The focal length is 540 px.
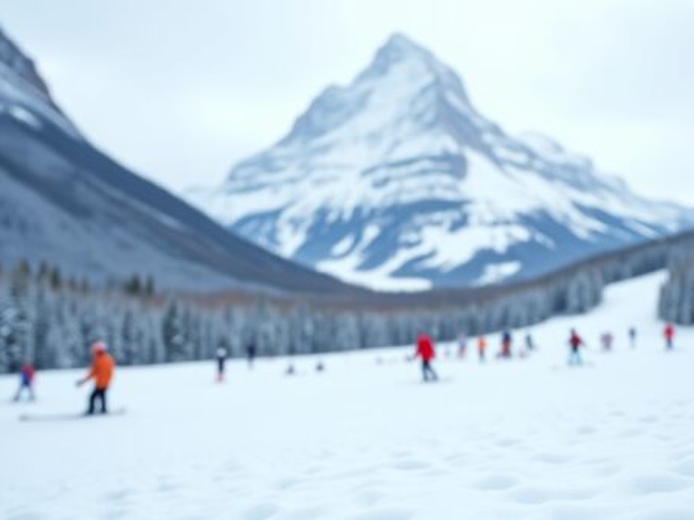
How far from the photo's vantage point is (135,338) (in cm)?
7375

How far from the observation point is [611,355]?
28643mm

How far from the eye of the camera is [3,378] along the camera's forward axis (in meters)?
37.4

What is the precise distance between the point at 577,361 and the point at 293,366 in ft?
66.1

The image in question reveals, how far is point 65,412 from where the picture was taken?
1827 centimetres

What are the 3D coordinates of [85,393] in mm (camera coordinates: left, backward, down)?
(11704, -25465, 6184)

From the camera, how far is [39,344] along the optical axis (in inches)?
2625

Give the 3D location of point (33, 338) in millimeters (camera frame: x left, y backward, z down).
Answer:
(34031, -62791, 8875)

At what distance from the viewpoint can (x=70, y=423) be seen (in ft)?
47.6

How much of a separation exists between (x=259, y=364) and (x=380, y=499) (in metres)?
39.7

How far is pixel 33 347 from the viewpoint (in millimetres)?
62932

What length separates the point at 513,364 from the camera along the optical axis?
2580 centimetres

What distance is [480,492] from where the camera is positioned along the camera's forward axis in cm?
386

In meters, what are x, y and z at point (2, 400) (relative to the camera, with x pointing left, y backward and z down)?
(15.19, -25.38, 6.36)
